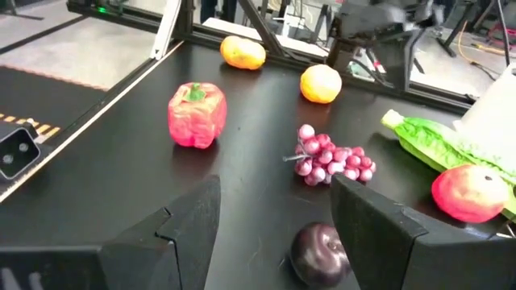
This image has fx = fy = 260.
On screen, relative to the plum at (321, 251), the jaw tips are higher.
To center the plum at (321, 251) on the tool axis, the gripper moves 4.7 centimetres to the right and 11.5 centimetres down.
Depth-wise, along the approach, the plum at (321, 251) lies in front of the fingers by 8.6 centimetres.
